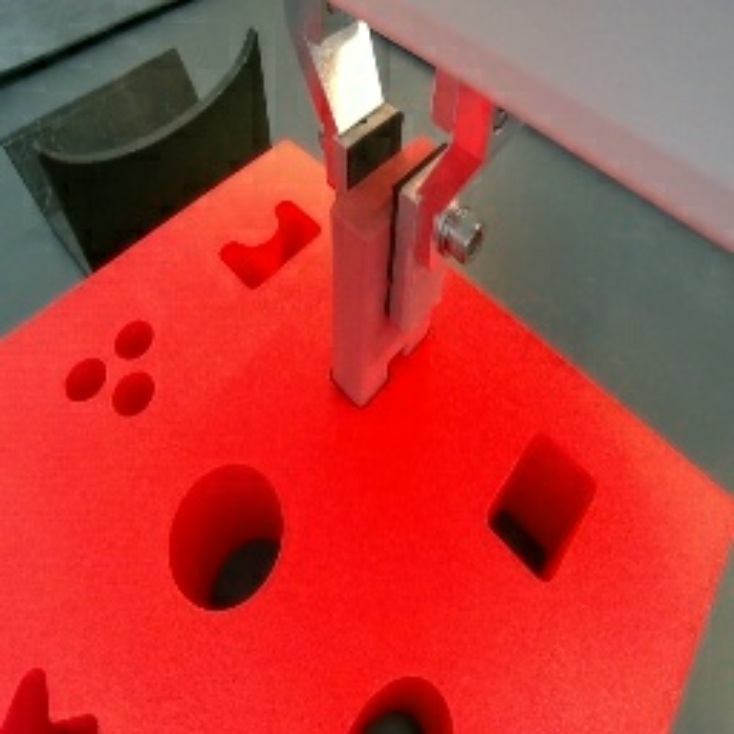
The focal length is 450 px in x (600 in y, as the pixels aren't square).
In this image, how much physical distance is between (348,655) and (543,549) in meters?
0.097

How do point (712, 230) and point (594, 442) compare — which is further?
point (594, 442)

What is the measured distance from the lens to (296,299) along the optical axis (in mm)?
185

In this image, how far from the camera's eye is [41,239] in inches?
10.76

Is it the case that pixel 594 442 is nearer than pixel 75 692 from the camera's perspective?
No

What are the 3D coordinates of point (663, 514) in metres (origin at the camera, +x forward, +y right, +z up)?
(0.144, 0.099, -0.035)

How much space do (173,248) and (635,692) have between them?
8.05 inches

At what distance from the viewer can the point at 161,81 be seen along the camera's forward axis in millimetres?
305

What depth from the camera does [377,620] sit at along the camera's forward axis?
0.128 m

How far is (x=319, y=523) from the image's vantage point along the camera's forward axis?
0.462 ft

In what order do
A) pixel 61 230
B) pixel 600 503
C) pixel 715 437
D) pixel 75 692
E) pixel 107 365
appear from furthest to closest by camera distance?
1. pixel 61 230
2. pixel 715 437
3. pixel 107 365
4. pixel 600 503
5. pixel 75 692

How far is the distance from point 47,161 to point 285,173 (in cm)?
10.6

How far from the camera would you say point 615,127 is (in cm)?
6.3

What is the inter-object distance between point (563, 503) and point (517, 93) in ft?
0.416

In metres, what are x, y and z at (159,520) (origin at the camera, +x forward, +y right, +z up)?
(0.140, -0.062, -0.035)

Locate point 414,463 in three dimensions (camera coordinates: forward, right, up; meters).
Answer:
(0.151, 0.019, -0.023)

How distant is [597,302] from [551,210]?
0.062 meters

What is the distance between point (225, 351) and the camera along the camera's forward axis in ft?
0.563

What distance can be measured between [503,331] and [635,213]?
0.177m

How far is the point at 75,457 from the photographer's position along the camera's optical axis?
15.0 centimetres

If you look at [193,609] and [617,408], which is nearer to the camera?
[193,609]

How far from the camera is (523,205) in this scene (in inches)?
11.53

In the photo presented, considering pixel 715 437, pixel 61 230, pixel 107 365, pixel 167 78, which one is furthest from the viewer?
pixel 167 78
